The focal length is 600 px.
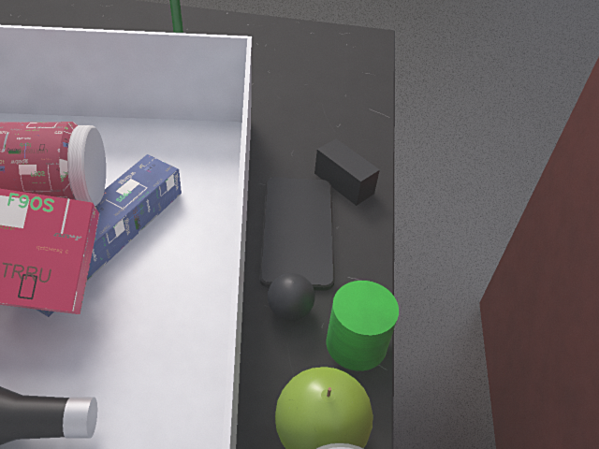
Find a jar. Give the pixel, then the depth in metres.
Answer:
[52,159], 0.537 metres

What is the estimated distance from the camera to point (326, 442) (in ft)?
1.419

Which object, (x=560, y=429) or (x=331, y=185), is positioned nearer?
(x=331, y=185)

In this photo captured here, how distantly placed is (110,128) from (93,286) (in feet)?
0.790

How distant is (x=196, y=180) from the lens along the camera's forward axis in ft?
2.250

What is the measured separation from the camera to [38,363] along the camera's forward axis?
0.519 m

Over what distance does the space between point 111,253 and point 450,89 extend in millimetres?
1687

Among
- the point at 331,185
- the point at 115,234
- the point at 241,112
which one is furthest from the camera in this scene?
the point at 241,112

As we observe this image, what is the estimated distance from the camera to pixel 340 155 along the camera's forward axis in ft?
2.225

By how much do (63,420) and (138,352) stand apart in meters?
0.100

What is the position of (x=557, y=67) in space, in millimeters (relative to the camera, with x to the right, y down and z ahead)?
(934, -568, 2192)

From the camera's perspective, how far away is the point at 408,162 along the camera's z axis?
1780 millimetres

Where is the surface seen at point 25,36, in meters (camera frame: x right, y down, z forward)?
(-0.303, -0.209, 0.669)

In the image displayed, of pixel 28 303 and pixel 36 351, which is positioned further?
pixel 36 351

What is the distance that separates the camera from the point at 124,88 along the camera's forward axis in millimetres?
722

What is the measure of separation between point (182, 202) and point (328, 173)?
166 millimetres

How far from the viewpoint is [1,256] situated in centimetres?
48.6

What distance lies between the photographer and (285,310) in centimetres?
54.1

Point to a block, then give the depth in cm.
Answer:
(346, 171), 66.2 cm

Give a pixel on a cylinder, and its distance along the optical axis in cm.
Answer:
[361,325], 50.1 cm
